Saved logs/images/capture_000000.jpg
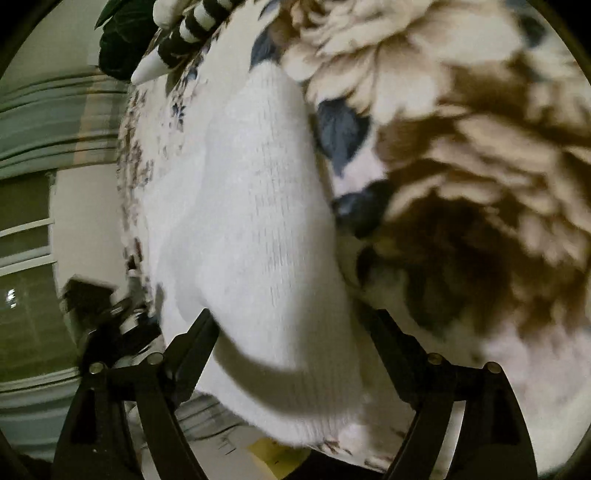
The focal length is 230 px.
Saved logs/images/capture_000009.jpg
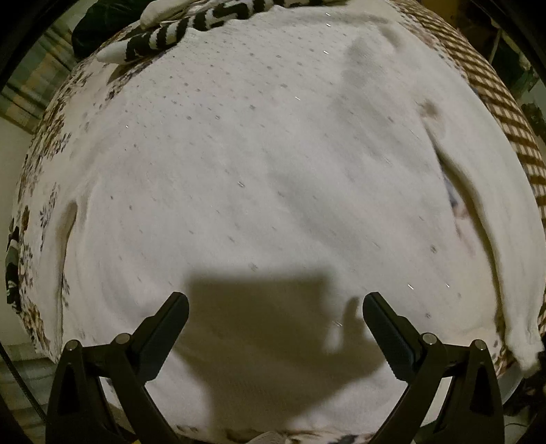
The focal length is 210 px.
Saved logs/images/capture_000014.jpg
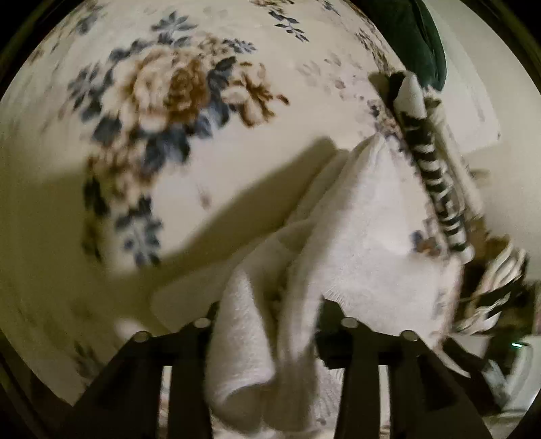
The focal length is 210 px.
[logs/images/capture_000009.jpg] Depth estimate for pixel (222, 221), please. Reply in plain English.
Close to 17.1 centimeters.
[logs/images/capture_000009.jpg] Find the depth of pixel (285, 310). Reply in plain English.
Pixel (285, 310) sits about 14.9 centimeters away.
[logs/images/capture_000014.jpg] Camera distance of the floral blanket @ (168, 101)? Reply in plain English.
It's 12.8 centimeters away.
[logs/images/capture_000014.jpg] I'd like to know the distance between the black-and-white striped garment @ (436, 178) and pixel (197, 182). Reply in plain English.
Looks like 44.8 centimeters.
